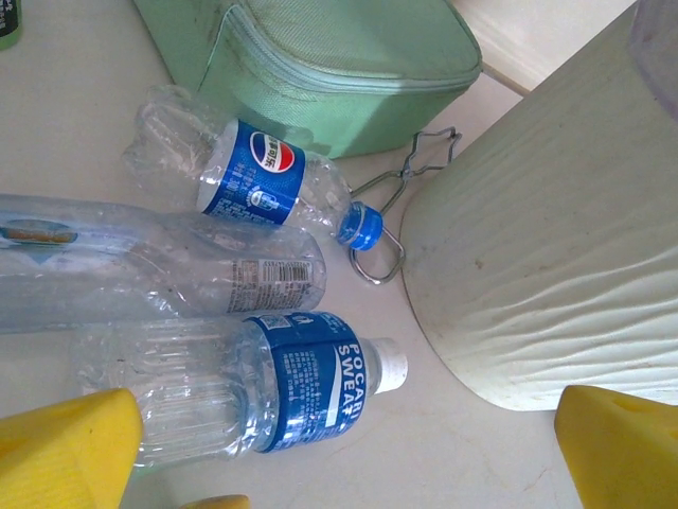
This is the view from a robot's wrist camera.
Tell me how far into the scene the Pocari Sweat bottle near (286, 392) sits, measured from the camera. 17.1 cm
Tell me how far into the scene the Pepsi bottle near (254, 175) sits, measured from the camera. 21.7 cm
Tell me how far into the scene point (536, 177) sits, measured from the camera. 22.8 cm
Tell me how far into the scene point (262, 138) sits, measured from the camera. 22.4 cm
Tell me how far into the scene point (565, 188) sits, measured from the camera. 21.2 cm
